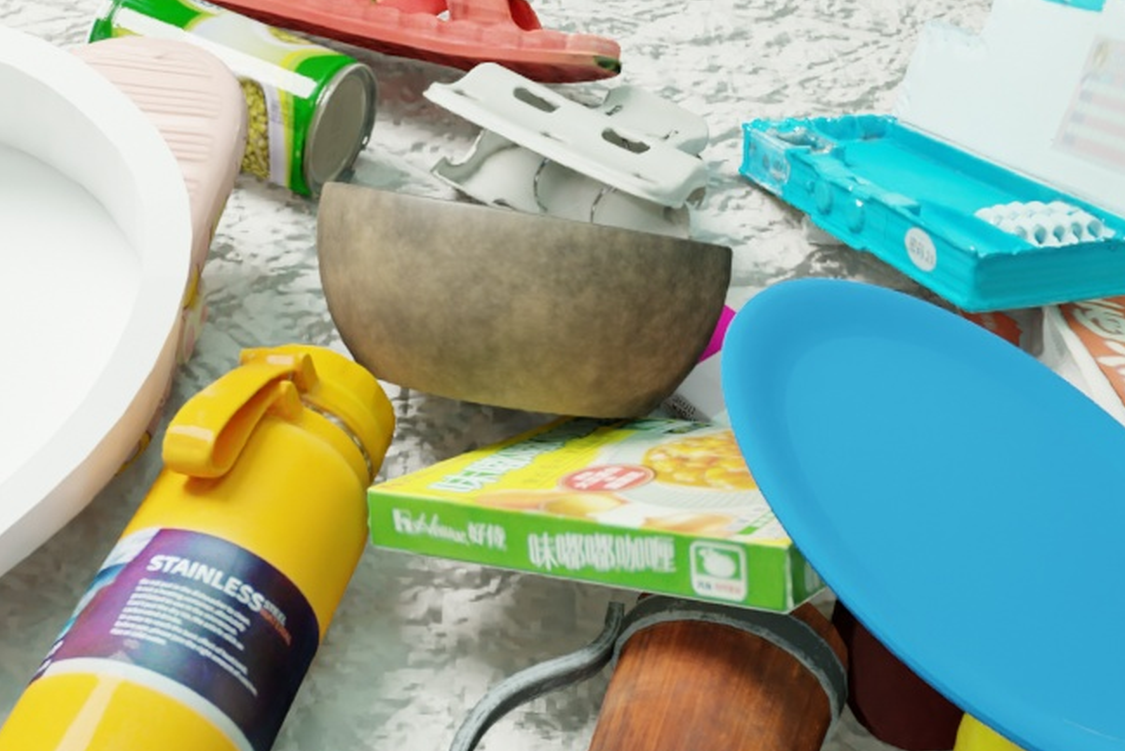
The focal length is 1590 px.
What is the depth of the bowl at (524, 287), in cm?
62.8
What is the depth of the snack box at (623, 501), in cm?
56.5
